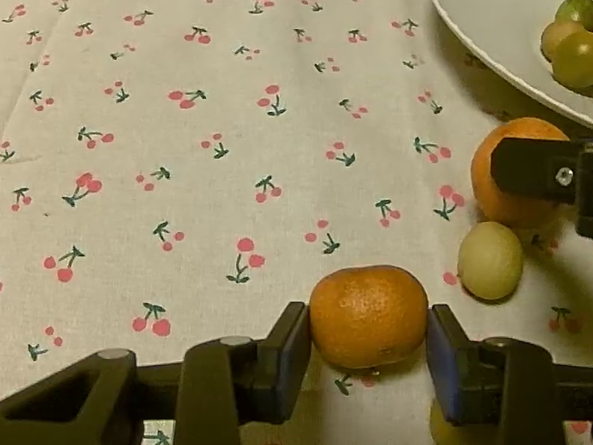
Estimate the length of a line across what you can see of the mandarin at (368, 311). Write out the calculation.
Real size ≈ 2.9 cm
Edge pixels: (365, 266), (374, 370)
Size in the image = √((374 - 365)² + (370 - 266)²) = 104 px
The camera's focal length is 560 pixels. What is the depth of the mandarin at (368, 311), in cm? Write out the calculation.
Distance = focal length × real size / size in the image = 560 × 2.9 / 104 = 15.6 cm
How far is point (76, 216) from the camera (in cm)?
19.5
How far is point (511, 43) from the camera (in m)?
0.288
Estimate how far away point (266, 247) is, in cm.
20.0
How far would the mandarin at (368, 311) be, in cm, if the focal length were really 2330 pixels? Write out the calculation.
Distance = focal length × real size / size in the image = 2330 × 2.9 / 104 = 65.0 cm
